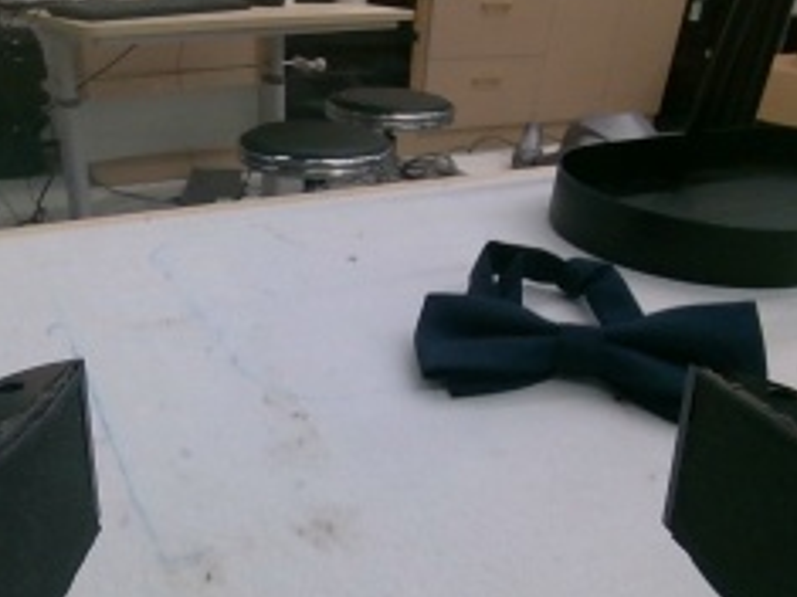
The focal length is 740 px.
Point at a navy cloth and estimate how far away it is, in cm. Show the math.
Pixel: (490, 347)
Edge pixels: (421, 312), (761, 350)
Apparent size = sqrt((761 - 421)**2 + (350 - 312)**2) = 342 px
Real size ~ 11.9 cm
Distance = focal length * real size / apparent size = 740 * 11.9 / 342 = 25.7 cm
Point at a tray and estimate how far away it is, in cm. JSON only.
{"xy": [764, 205], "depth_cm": 47.1}
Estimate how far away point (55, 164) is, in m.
2.515
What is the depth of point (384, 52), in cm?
268.5
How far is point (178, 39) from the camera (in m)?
1.361
